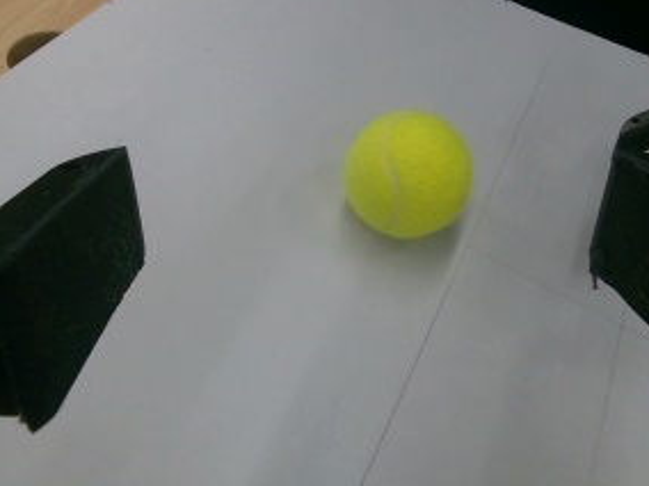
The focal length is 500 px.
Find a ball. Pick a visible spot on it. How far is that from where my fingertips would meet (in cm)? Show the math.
Where the fingertips would meet: pixel (357, 190), depth ≈ 10.8 cm
Ball: pixel (407, 174), depth ≈ 23.2 cm
Ahead = object depth - fingertip depth = 23.2 - 10.8 = 12.4 cm
Right of the fingertips ≈ 2.9 cm
Down from the fingertips ≈ -1.3 cm
Distance = sqrt(ahead^2 + right^2 + down^2) = sqrt(12.4^2 + 2.9^2 + (-1.3)^2) = 12.8 cm
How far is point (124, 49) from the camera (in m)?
0.335
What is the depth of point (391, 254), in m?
0.275
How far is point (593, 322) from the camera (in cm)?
26.8
